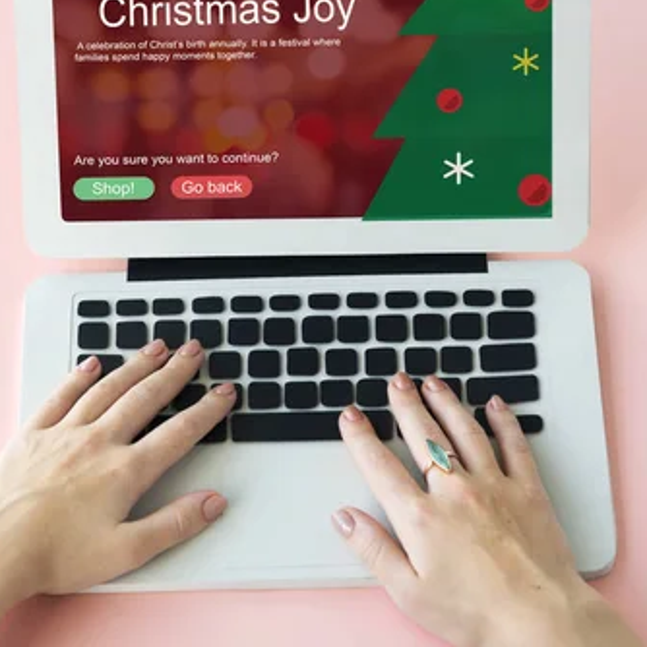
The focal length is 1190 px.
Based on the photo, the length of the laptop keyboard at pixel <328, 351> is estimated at 24.6 centimetres.
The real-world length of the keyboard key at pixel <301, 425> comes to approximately 8.3 centimetres.
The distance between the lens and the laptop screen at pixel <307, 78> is 62.8 centimetres.
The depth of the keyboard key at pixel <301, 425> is 61.8 centimetres.
